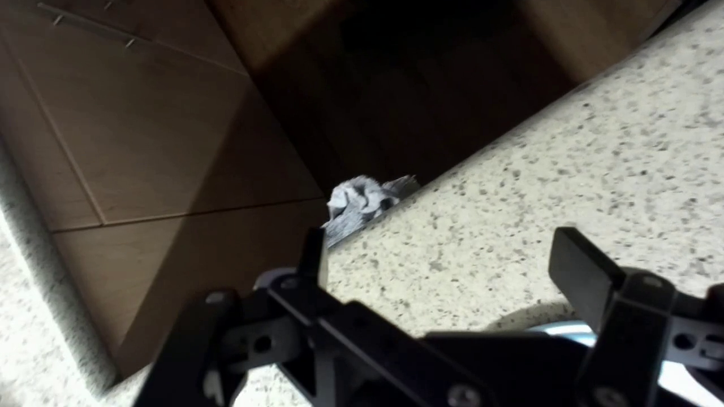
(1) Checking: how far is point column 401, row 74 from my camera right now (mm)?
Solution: Depth: 1133 mm.
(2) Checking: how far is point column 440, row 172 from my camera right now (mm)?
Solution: 1130 mm.
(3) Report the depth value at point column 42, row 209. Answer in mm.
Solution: Roughly 447 mm from the viewpoint.
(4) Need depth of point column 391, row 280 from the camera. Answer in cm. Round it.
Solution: About 28 cm.
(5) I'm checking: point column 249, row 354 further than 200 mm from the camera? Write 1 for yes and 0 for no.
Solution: 0
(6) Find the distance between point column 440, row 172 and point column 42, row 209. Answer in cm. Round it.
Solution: Looks like 88 cm.
